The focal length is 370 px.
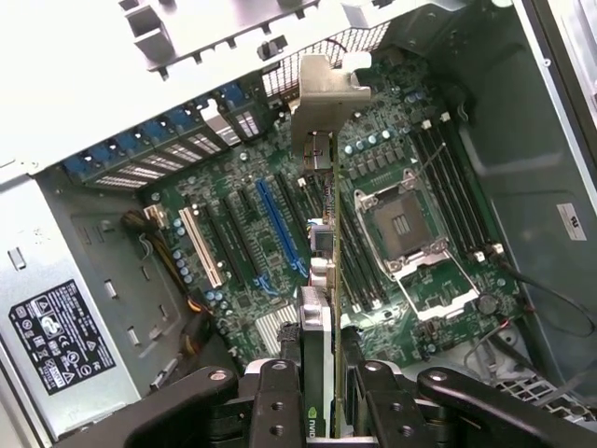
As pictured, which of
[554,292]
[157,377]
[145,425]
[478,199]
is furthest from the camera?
[478,199]

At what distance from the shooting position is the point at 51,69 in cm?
38.8

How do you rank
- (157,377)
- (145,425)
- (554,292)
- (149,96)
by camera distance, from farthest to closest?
(554,292) > (157,377) > (149,96) > (145,425)

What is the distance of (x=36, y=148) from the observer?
0.749 feet

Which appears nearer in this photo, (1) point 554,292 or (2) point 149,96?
(2) point 149,96

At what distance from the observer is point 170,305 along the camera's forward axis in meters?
0.346

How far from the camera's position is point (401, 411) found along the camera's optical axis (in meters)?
0.083

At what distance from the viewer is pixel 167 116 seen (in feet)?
0.848

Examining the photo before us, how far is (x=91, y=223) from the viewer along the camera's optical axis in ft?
0.906

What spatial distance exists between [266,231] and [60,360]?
0.206 m

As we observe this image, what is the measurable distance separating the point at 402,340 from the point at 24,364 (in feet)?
1.075

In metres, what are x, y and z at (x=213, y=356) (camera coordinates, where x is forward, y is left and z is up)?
(0.323, 0.074, -0.112)

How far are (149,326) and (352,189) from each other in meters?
0.228

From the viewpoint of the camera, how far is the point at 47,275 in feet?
0.779

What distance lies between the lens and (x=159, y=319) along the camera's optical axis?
0.317 meters

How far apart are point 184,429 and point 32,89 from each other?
1.448ft

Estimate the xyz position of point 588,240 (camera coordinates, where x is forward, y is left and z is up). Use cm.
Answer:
(26.6, -21.3, -0.9)

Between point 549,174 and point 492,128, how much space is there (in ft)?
0.236

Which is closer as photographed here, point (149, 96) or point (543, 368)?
point (149, 96)

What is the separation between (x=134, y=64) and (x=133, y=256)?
213 mm

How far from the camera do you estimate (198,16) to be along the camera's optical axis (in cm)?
38.4

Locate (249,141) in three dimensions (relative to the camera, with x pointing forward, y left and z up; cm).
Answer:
(37.6, 4.9, 8.9)

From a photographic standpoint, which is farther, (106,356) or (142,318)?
(142,318)
